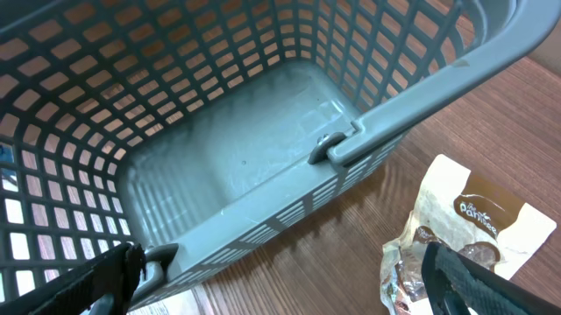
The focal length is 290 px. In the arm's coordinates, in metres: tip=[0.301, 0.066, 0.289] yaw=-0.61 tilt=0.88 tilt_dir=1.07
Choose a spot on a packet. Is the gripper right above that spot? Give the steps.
Packet: pixel (468, 215)
Where the gripper would land: (309, 277)
Gap right in the image ≈ 0.191 m
Gap up in the image ≈ 0.066 m
Image right, in the arm's axes = (cos(yaw), sin(yaw)) = (cos(-0.61), sin(-0.61)) = (0.820, -0.573)
Image up, in the arm's axes = (-sin(yaw), cos(yaw)) = (0.573, 0.820)
Move = gap right * image right + gap up * image up = 0.191 * (0.820, -0.573) + 0.066 * (0.573, 0.820) = (0.194, -0.055) m
New position = tip + move = (0.301, 0.066) + (0.194, -0.055) = (0.495, 0.011) m
Length of the move = sqrt(0.194^2 + (-0.055)^2) = 0.202 m
Lined up (within 0.02 m)? 0.202 >= 0.02, so no
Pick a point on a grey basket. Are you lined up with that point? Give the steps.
Grey basket: pixel (207, 112)
Where the gripper would land: (309, 277)
Gap right in the image ≈ -0.150 m
Gap up in the image ≈ 0.239 m
Image right, in the arm's axes = (cos(yaw), sin(yaw)) = (cos(-0.61), sin(-0.61)) = (0.820, -0.573)
Image up, in the arm's axes = (-sin(yaw), cos(yaw)) = (0.573, 0.820)
Move = gap right * image right + gap up * image up = -0.150 * (0.820, -0.573) + 0.239 * (0.573, 0.820) = (0.014, 0.282) m
New position = tip + move = (0.301, 0.066) + (0.014, 0.282) = (0.315, 0.348) m
Length of the move = sqrt(0.014^2 + 0.282^2) = 0.282 m
Lined up (within 0.02 m)? 0.282 >= 0.02, so no
